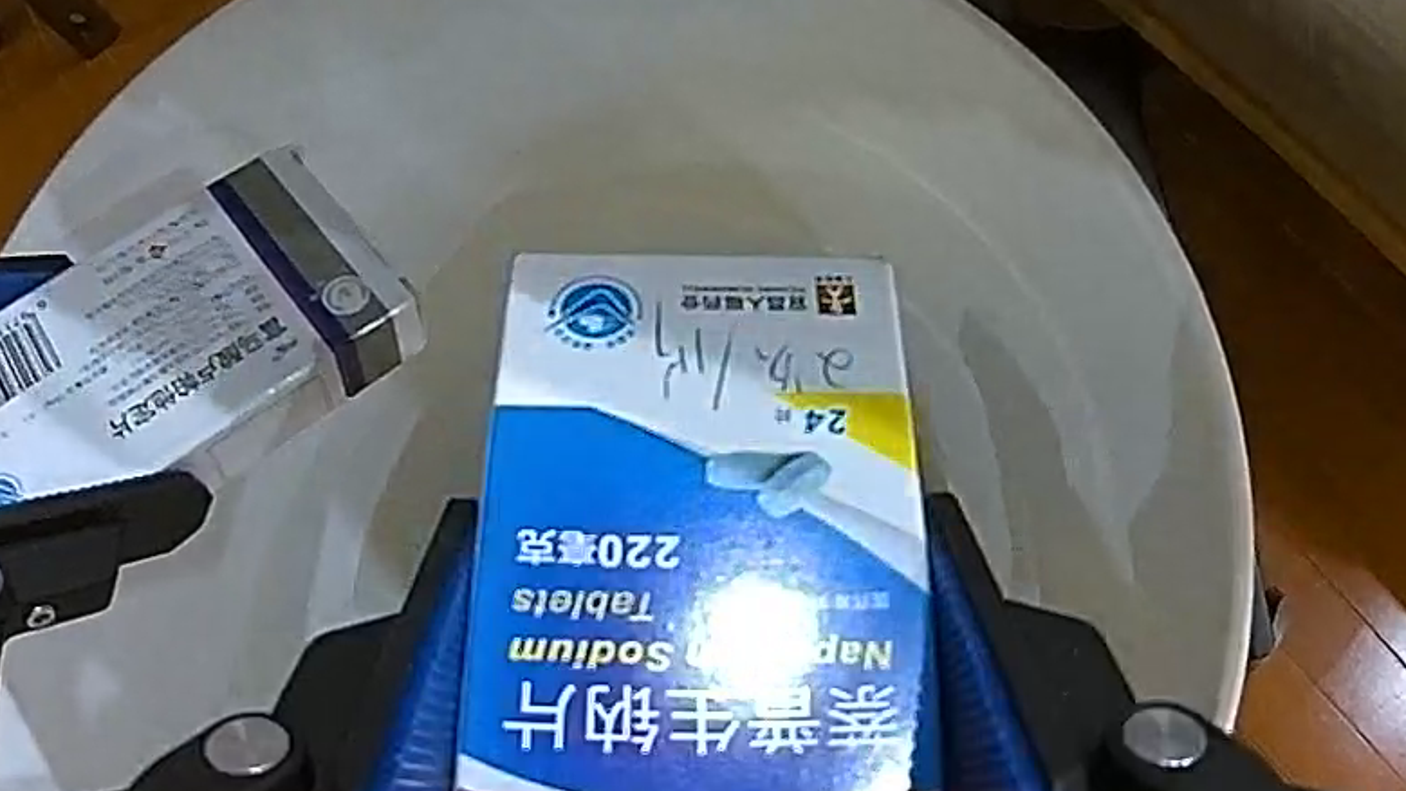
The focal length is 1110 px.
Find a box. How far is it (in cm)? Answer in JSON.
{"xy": [693, 703], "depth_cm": 9.0}
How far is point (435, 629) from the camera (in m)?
0.09
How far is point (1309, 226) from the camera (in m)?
0.88
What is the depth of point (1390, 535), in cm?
78.6
